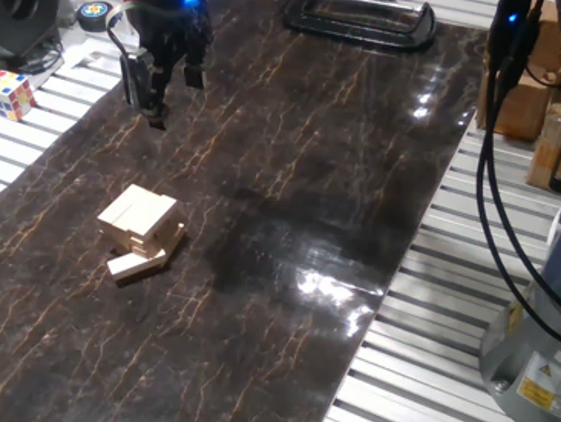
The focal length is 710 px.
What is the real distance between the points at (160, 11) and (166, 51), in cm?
5.4
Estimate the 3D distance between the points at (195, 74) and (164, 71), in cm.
9.5
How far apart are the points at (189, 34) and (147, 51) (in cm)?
6.0
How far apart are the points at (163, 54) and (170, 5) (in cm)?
6.2
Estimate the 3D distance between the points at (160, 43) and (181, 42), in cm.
4.2
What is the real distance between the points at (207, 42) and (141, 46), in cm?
11.3
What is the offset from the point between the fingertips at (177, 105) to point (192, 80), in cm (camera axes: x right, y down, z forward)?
1.6, -3.4, 2.2
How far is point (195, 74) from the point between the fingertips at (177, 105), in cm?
4.6
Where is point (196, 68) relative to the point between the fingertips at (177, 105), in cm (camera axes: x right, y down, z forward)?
2.3, -4.5, 0.4
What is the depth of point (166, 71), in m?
0.759
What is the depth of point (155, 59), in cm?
74.7
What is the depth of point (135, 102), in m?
0.756
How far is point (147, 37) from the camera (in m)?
0.731
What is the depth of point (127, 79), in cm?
73.9
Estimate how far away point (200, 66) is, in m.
0.836
